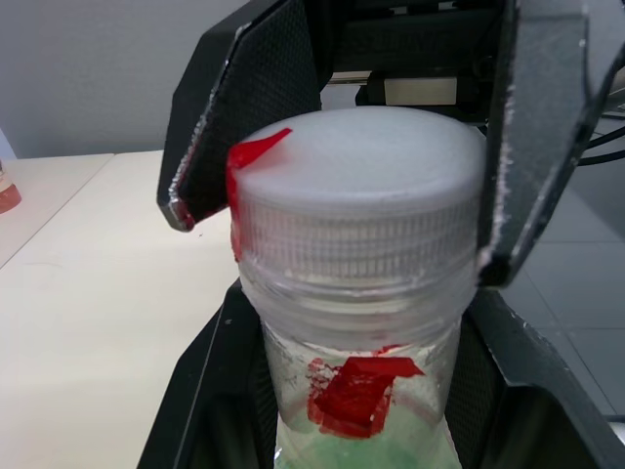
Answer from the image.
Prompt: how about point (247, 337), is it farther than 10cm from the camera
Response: nope

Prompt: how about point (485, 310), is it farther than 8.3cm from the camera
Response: nope

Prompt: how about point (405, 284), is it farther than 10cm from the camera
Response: nope

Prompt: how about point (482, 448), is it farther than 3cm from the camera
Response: yep

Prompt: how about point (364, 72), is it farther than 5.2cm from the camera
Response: yep

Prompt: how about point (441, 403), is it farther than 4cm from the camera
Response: yep

